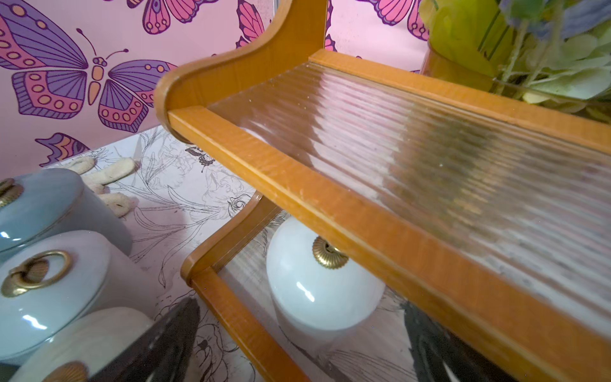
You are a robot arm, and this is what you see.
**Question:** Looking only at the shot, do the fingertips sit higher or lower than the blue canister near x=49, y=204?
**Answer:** lower

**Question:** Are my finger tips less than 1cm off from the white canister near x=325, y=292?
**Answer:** nope

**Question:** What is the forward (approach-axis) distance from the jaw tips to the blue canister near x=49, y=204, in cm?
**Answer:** 7.9cm

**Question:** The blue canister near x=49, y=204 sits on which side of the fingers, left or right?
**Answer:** left

